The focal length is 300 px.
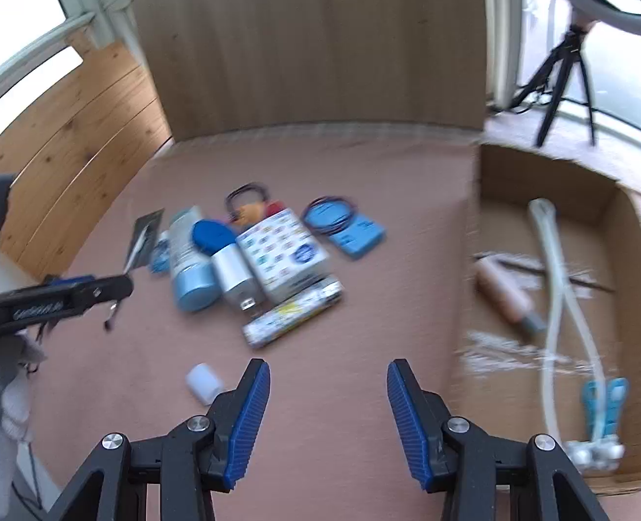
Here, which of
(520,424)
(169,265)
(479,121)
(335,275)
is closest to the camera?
(520,424)

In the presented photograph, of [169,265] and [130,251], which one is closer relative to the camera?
[169,265]

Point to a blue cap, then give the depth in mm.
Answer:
[213,236], 275 mm

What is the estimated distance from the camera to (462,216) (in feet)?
0.853

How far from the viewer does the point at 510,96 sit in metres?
0.364

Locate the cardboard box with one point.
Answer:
[473, 262]

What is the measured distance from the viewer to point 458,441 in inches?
2.45

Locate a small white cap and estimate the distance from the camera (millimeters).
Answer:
(204, 382), 205 millimeters

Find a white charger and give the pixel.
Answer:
(237, 275)

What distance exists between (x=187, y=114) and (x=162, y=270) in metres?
0.333

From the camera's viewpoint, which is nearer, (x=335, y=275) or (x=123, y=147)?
(x=335, y=275)

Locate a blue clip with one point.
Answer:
[616, 402]

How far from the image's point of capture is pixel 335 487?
154mm

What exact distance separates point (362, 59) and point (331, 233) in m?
0.256

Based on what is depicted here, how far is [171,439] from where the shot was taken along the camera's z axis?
0.201ft

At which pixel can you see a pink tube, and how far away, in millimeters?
[505, 294], 185 millimeters

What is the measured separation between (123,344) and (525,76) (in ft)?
2.207

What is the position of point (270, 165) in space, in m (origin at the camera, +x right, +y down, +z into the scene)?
(-0.064, -0.122, 0.373)

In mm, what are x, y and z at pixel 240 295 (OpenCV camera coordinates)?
(-63, 27, 231)

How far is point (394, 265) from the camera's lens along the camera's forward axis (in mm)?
245

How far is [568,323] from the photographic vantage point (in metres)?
0.173

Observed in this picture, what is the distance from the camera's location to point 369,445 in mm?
167

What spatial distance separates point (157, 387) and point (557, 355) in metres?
0.327
